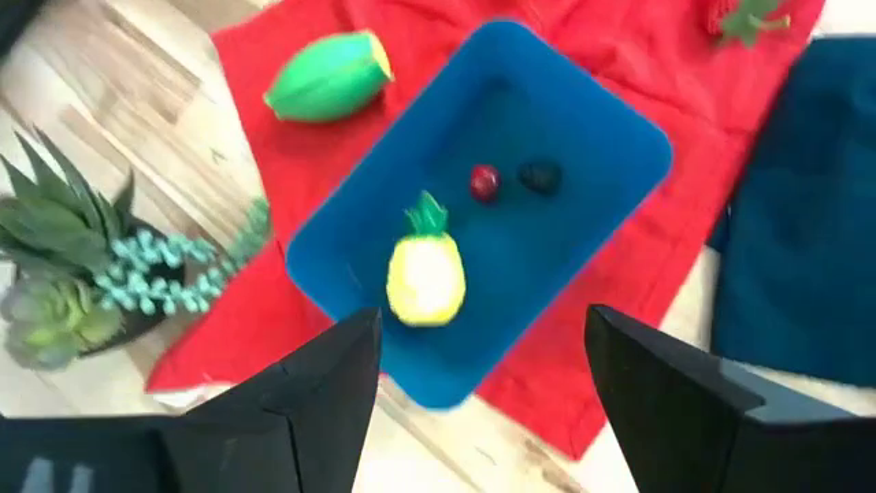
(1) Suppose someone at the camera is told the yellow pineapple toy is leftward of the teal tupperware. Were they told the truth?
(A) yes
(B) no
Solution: A
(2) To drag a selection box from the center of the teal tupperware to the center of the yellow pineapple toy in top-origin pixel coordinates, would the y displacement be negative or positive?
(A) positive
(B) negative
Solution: A
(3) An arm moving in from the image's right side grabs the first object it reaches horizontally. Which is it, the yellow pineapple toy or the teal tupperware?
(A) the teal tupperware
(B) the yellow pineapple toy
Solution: A
